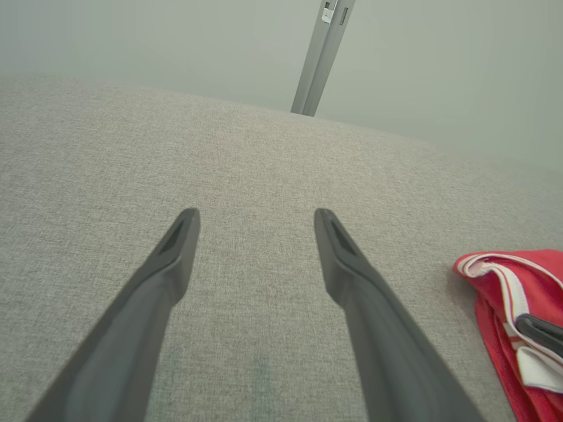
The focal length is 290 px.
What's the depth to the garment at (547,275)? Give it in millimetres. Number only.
215
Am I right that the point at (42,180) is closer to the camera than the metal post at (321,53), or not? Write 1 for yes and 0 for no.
1
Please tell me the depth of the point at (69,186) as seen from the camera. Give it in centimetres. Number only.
19.8
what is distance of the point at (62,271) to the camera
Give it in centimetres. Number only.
15.5
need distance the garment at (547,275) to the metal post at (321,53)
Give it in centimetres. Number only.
63.4
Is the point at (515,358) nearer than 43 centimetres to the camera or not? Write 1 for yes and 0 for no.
1
